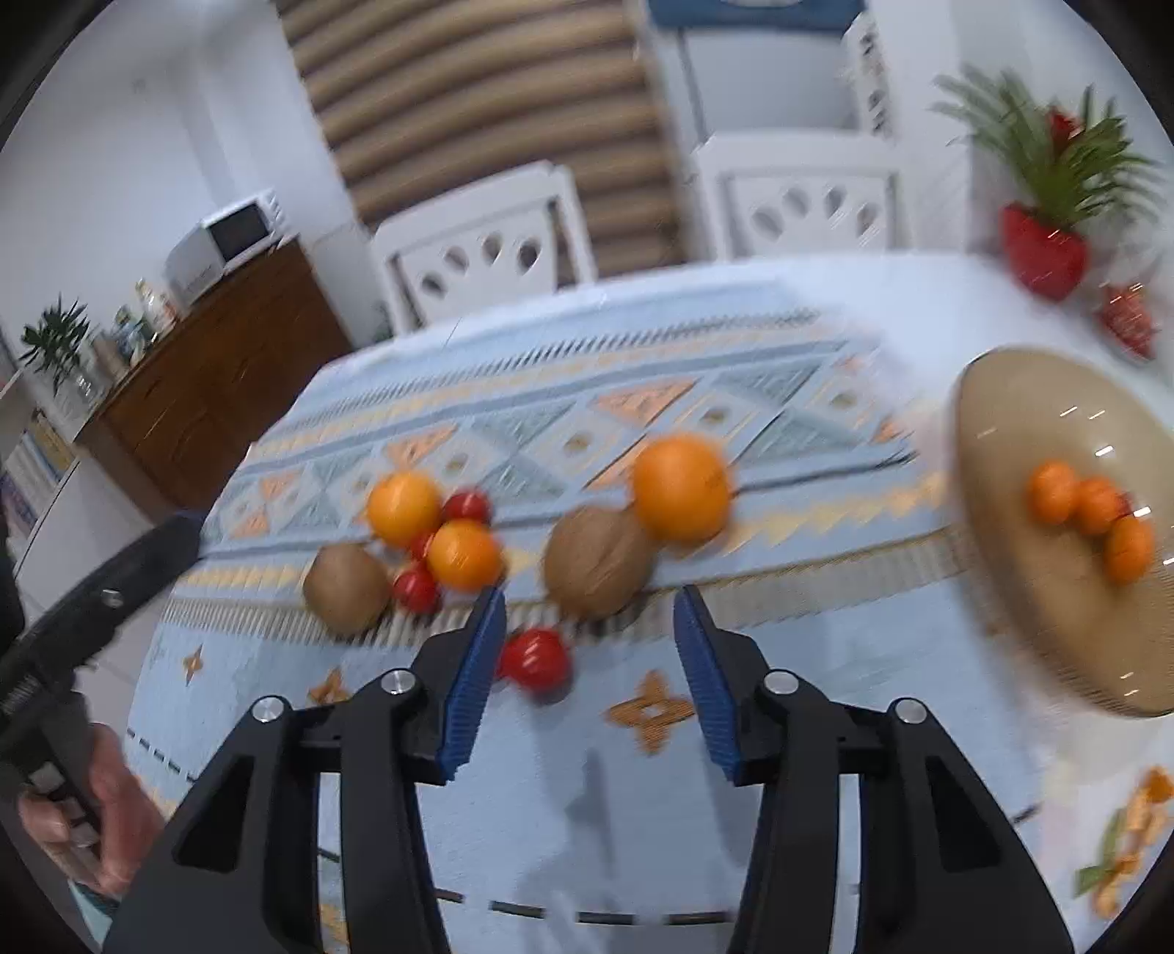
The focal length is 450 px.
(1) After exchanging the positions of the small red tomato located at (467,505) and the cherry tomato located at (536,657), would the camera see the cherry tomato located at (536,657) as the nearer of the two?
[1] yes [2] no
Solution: 2
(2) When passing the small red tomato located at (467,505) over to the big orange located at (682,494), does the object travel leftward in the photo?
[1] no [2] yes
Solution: 1
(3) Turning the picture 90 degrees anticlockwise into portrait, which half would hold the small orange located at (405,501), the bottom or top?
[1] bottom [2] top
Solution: 1
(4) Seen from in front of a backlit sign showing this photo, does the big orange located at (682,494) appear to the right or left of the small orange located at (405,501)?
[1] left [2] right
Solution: 2
